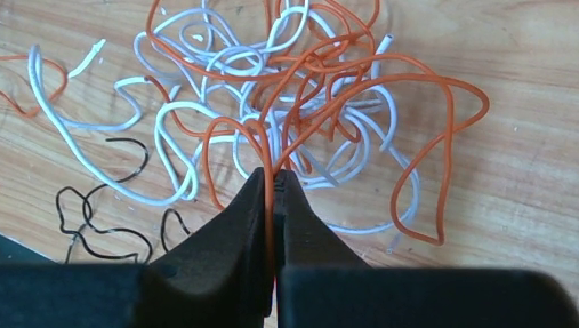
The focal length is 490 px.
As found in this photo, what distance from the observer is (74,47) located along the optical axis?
10.62 inches

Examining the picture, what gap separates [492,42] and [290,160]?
98 mm

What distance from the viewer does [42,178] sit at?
27.8cm

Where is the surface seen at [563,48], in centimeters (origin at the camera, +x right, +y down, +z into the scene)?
(10.7, -4.5, 18.5)

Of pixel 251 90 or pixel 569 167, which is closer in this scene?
pixel 569 167

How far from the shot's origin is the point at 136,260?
255mm

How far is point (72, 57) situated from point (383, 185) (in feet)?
0.61

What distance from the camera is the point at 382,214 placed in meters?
0.21

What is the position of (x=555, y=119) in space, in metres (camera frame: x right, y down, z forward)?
(0.103, -0.017, 0.187)

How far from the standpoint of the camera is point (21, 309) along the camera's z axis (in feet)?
0.11

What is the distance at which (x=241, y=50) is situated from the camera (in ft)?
0.76

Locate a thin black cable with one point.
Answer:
(89, 213)

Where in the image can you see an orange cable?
(319, 93)

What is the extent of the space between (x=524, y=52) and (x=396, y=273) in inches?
7.31

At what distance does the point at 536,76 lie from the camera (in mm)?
189

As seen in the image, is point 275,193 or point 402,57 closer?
point 275,193

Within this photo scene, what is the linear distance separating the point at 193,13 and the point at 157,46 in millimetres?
26

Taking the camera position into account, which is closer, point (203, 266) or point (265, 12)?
point (203, 266)

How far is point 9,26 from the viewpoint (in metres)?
0.29
